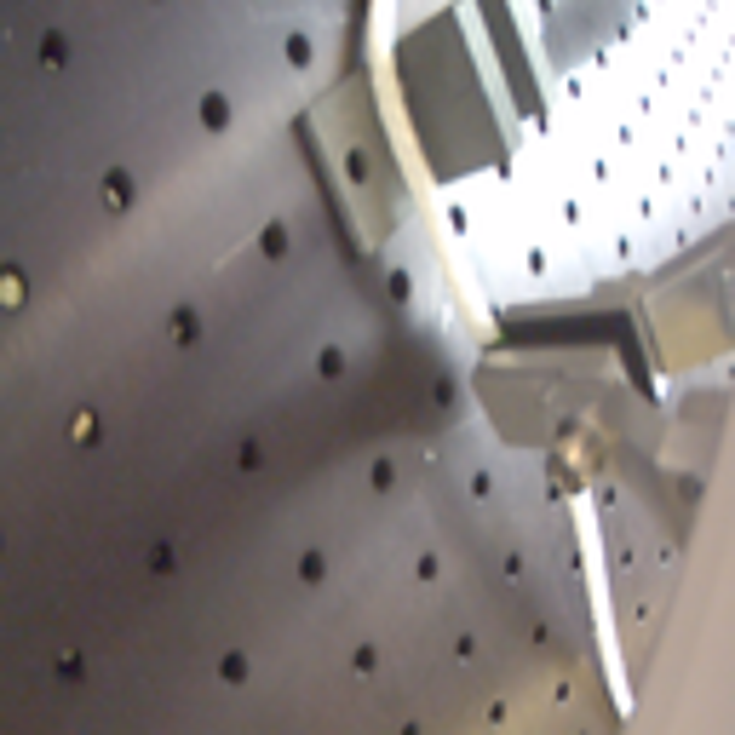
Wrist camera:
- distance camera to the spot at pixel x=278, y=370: 13 centimetres
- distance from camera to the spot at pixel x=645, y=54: 22 centimetres
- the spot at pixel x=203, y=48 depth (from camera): 11 centimetres
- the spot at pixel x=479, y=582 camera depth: 16 centimetres
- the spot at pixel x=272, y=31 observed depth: 12 centimetres
